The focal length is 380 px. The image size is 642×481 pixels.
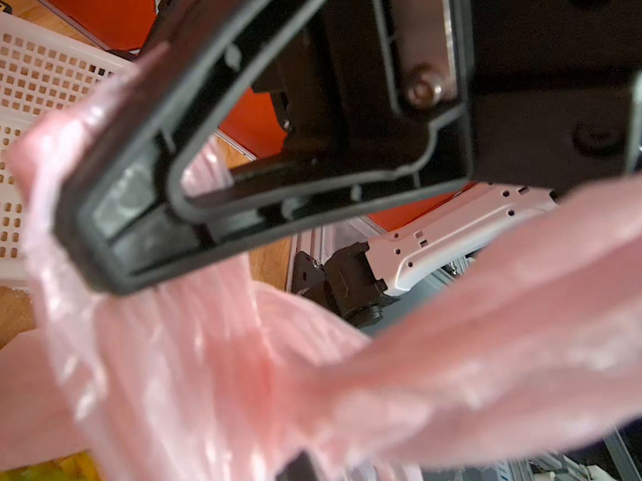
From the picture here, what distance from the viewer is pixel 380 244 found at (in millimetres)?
475

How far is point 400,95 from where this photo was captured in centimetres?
8.3

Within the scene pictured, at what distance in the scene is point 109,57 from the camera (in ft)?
1.252

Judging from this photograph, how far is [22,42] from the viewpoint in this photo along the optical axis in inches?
12.73

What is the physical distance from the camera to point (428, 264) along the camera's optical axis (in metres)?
0.451

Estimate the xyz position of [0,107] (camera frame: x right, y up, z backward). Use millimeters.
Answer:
(-355, 136, -348)

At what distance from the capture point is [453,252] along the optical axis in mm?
438

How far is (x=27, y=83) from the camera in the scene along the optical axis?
0.347m

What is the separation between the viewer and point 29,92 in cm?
35.5

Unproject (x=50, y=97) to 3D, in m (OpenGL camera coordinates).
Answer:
(-0.311, 0.154, -0.370)

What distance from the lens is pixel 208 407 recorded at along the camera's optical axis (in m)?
0.082
